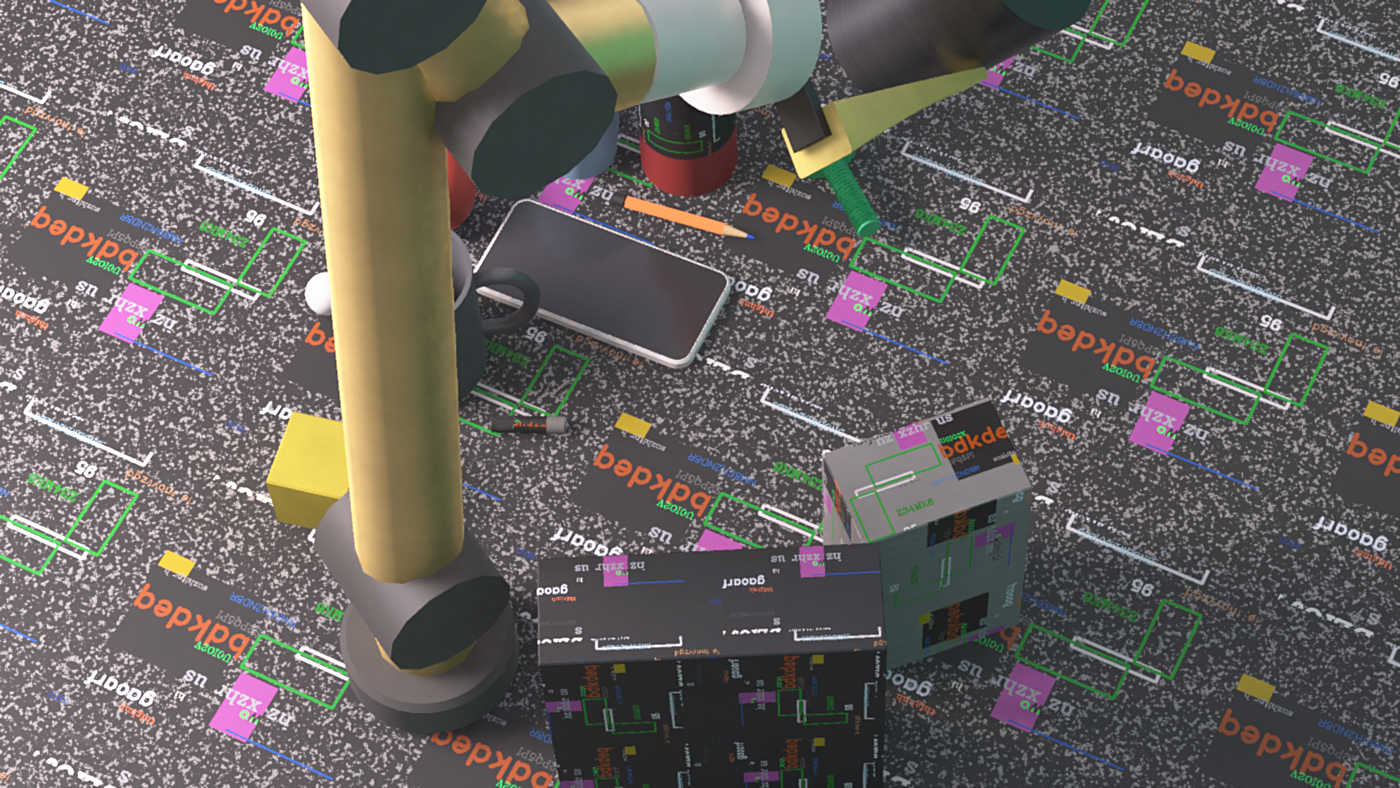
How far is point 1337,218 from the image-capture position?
2008 mm

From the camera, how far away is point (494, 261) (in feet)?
6.577

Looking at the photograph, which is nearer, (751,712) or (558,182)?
(751,712)

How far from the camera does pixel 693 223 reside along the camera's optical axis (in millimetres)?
2016

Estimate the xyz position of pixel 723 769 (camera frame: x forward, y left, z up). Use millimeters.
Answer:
(1774, -13, -202)

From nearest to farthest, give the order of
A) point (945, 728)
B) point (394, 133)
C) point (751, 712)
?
point (394, 133) < point (751, 712) < point (945, 728)

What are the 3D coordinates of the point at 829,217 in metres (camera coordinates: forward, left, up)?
(2.022, -0.079, 0.108)

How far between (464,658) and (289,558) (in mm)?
142

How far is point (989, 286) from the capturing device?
199.3 cm

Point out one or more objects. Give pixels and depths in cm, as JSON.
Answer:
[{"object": "box", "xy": [936, 526], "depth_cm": 173.5}, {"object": "phone", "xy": [607, 283], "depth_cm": 199.4}]

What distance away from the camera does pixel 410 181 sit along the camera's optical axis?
1454mm

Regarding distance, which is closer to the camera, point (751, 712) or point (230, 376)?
point (751, 712)

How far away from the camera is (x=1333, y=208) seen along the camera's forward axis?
2012mm

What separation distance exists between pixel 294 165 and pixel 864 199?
357mm

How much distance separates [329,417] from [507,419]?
10.8cm

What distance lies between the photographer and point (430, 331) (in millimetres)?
1558

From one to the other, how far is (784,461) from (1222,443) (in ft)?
0.841

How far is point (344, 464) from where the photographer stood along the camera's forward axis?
74.41 inches
